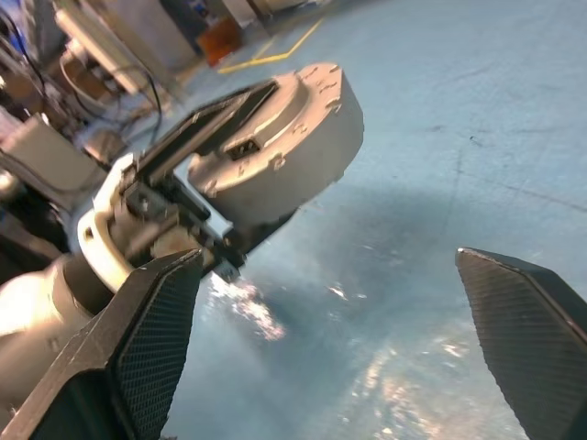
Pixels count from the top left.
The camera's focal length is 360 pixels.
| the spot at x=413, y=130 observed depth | 29 cm |
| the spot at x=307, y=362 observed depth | 21 cm |
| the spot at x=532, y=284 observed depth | 7 cm |
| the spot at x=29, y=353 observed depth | 16 cm |
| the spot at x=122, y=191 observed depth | 16 cm |
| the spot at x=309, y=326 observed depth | 22 cm |
